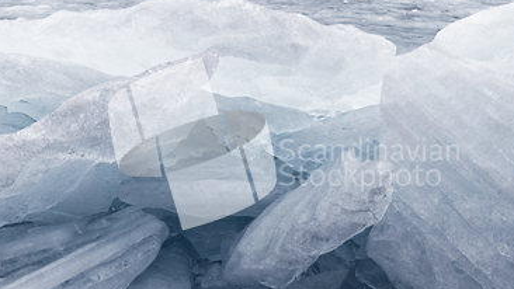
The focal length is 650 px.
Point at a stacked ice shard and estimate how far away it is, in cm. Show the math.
Location: (309, 223)
Edges: (228, 282), (388, 166)
Size in the image = sqrt((388 - 228)^2 + (282 - 166)^2) = 198 px
Physical size ≈ 45.9 cm
Depth = focal length * physical size / size in the image = 650 * 45.9 / 198 = 150.7 cm
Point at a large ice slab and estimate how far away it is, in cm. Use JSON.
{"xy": [225, 28], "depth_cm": 233.0}
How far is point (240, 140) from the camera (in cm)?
194.7
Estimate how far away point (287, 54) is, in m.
2.239
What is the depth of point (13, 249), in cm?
161.0
